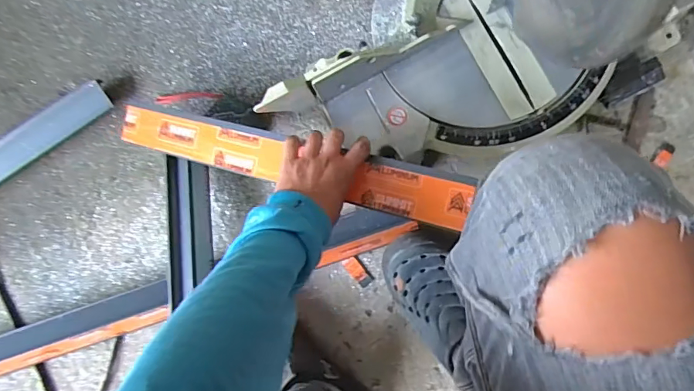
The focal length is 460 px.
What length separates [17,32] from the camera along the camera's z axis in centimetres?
75.7

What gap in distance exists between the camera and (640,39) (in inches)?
12.12

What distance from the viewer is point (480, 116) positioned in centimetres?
57.4

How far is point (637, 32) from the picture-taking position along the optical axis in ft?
1.00

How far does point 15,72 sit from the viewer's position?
2.465ft

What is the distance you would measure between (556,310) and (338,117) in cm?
43.3

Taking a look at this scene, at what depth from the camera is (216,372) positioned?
27.2 centimetres

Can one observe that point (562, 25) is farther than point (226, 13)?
No

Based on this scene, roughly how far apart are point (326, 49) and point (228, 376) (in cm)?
52.3

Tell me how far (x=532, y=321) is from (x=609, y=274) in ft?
0.14

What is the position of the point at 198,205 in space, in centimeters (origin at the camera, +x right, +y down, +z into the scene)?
(-20.4, 1.3, 62.8)

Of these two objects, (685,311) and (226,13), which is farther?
(226,13)

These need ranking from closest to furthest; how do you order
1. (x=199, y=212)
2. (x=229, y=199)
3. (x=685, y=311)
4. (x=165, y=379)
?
(x=685, y=311)
(x=165, y=379)
(x=199, y=212)
(x=229, y=199)

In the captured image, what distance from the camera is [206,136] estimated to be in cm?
58.6

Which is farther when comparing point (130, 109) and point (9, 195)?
point (9, 195)

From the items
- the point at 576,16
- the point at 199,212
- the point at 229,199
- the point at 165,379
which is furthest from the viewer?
the point at 229,199

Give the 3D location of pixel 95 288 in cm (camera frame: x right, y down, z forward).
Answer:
(-39.7, 14.7, 72.0)

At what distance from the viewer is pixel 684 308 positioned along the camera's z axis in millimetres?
202

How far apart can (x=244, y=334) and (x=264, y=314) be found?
0.03 metres

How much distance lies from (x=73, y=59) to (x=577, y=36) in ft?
2.40

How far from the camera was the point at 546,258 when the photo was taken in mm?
217

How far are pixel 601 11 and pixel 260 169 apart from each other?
0.39 meters

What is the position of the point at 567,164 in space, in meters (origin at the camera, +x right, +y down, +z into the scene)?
(0.109, -0.015, 0.225)
